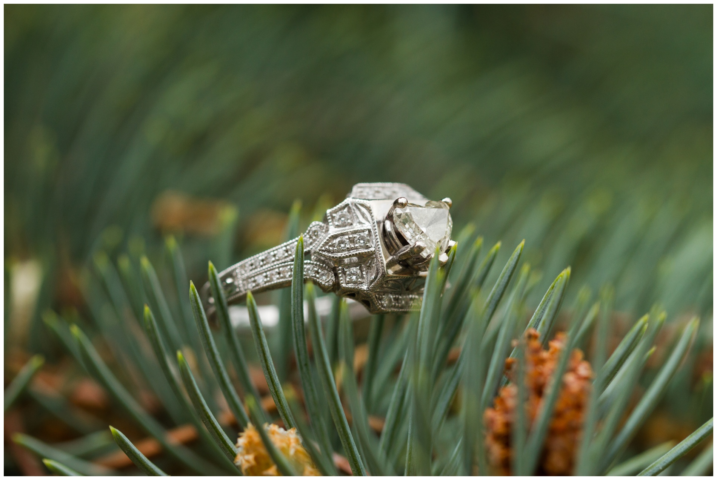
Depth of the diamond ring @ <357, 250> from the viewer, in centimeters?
It's roughly 6.7 cm from the lens.

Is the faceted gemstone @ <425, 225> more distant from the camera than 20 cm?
no

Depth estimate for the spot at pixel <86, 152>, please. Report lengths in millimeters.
Its depth is about 89 mm.

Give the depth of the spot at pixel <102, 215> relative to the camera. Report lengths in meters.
It's about 0.084 m away.

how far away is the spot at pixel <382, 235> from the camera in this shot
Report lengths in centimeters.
I'd say 6.7 cm.

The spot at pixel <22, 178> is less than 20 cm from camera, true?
yes

